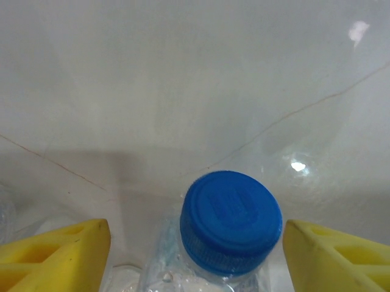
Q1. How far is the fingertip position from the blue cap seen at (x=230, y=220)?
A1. 2.9 cm

